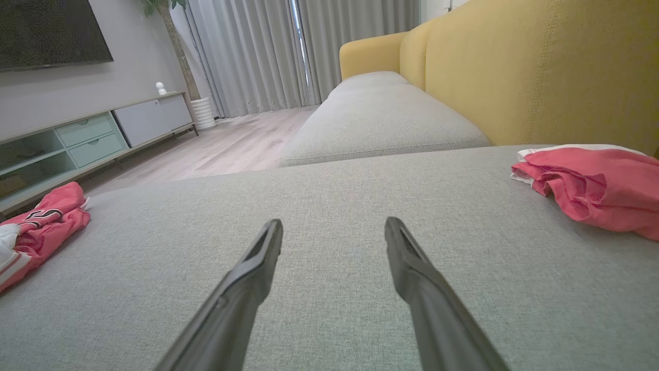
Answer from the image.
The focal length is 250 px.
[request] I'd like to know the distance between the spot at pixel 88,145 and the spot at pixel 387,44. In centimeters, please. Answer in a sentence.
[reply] A straight line from the spot at pixel 88,145 to the spot at pixel 387,44 would be 262.2 cm long.
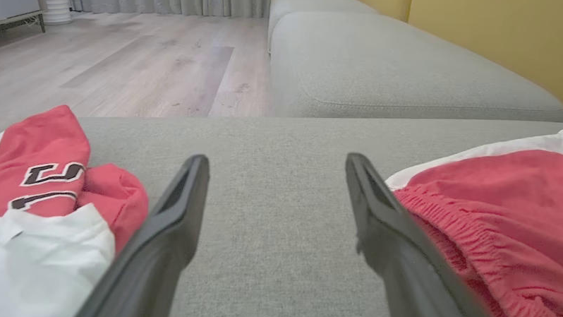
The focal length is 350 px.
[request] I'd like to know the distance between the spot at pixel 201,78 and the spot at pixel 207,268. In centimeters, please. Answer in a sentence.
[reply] A straight line from the spot at pixel 201,78 to the spot at pixel 207,268 would be 160.9 cm long.
